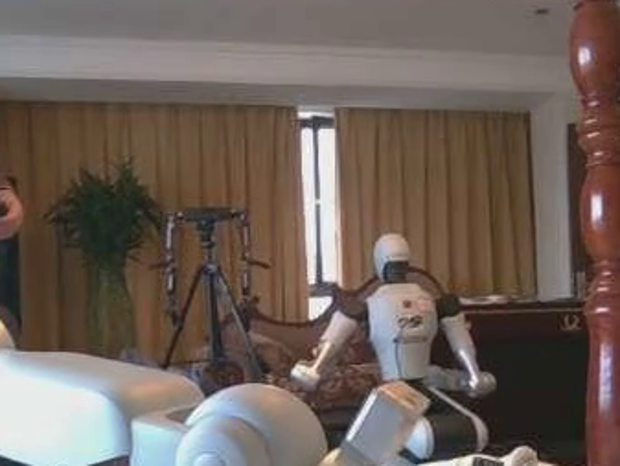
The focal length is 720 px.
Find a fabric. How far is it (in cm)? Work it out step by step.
Pixel: (429, 175)
Edge pixels: (341, 202), (530, 202)
Size in the image = 530 - 341 = 189 px
Actual size ≈ 151.9 cm
Depth = focal length * actual size / size in the image = 720 * 151.9 / 189 = 578.7 cm
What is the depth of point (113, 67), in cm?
455.1
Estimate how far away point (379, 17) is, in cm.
421.6
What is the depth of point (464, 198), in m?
5.546
